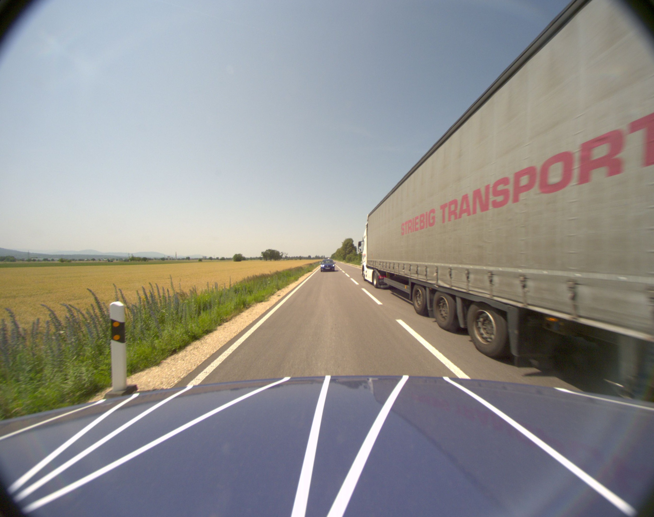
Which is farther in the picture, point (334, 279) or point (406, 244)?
point (334, 279)

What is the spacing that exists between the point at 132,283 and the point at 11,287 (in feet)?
25.1

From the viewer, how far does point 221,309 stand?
790 cm

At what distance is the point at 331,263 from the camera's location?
30.0 metres

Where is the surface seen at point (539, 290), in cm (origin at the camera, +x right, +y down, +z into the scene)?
(227, 32, 247)

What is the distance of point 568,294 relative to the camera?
2.20 m

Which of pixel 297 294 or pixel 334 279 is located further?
pixel 334 279

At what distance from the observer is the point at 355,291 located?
11.7 meters

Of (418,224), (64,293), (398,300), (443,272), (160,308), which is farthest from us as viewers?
(64,293)

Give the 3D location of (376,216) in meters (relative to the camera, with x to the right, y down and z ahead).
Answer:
(2.36, -2.19, 11.35)

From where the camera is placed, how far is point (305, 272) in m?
27.6

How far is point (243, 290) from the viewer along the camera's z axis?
34.1 feet

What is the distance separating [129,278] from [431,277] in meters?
33.1

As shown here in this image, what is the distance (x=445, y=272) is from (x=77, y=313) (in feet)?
46.2

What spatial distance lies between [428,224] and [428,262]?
0.87 meters

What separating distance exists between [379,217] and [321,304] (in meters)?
4.88

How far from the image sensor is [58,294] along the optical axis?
48.2 feet

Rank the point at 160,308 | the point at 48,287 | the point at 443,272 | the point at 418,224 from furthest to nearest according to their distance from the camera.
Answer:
the point at 48,287 → the point at 160,308 → the point at 418,224 → the point at 443,272

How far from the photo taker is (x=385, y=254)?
9.26m

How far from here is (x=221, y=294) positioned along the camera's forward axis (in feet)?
28.8

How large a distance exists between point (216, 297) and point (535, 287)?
8.59 metres

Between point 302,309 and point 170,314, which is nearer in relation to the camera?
point 170,314

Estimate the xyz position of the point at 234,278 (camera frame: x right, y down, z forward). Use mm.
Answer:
(-10446, 1878, 25528)
